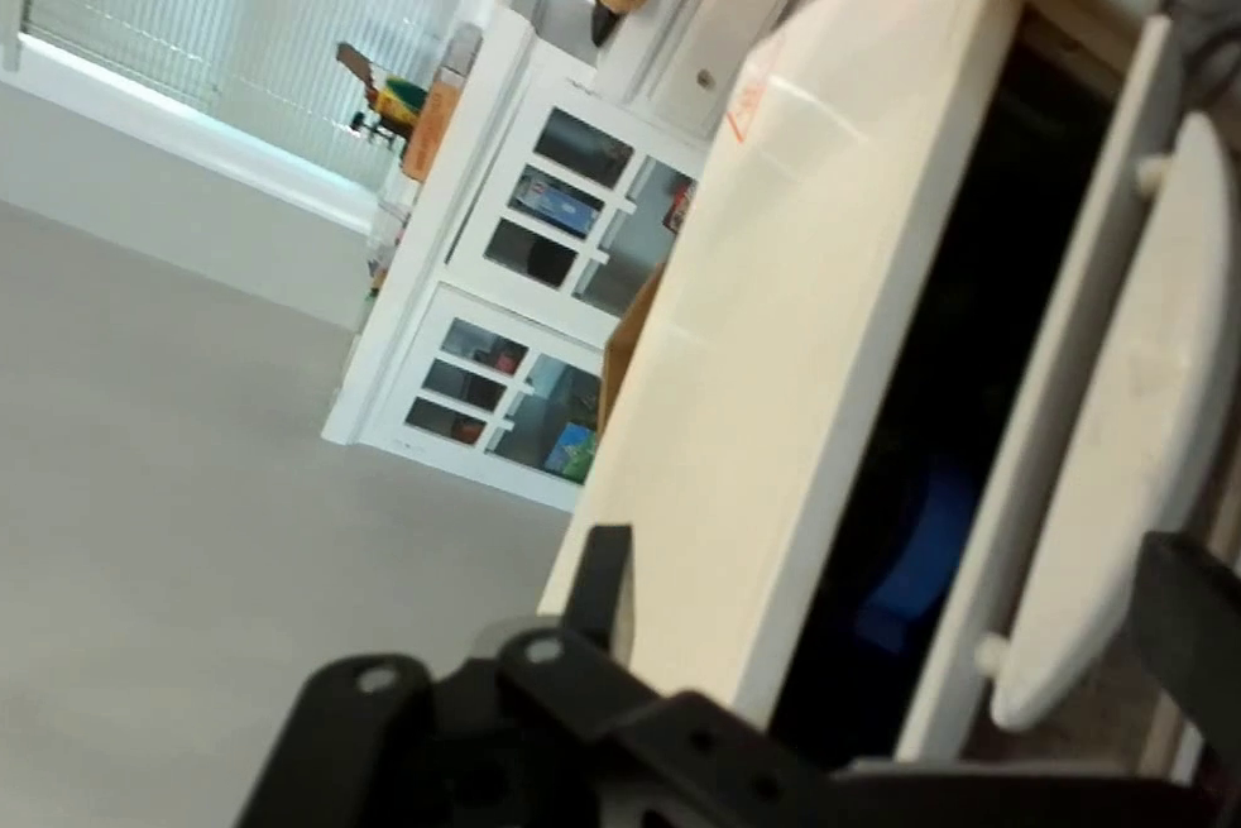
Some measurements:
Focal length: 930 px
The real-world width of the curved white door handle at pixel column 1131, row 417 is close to 28 millimetres.
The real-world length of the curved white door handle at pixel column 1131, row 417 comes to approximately 121 millimetres.
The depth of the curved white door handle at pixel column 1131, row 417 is 188 millimetres.
